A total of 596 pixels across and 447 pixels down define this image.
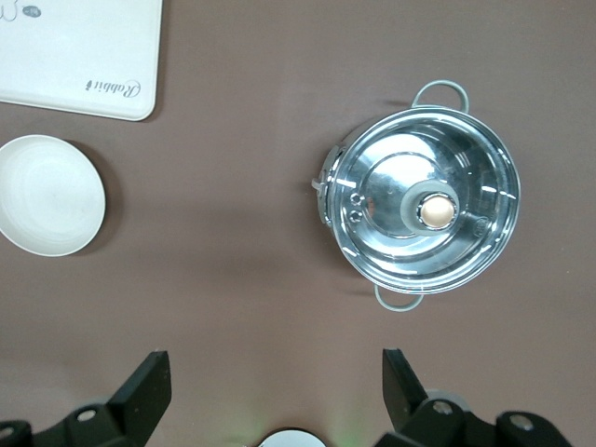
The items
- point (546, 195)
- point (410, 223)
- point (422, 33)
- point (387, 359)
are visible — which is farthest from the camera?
point (546, 195)

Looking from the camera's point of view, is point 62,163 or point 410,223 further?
point 62,163

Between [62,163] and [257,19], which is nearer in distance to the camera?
[257,19]

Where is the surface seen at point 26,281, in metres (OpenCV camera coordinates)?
(-0.488, 0.101, 0.636)

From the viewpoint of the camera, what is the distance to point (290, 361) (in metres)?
0.647

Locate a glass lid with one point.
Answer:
(422,212)

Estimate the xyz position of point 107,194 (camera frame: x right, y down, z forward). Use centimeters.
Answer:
(-32.4, -5.2, 60.1)

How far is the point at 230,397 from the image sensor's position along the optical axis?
0.665 metres

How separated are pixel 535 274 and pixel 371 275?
32.8 centimetres

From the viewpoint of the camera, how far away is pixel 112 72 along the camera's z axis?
56.1cm

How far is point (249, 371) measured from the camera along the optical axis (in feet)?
2.144

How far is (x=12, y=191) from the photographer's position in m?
0.601

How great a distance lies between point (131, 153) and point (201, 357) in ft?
1.234

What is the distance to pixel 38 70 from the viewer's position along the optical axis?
56.5 centimetres

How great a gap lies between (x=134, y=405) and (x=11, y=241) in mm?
648

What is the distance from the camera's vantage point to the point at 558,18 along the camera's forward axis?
0.529 m

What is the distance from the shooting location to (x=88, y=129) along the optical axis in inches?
22.94

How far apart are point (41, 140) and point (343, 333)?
592 mm
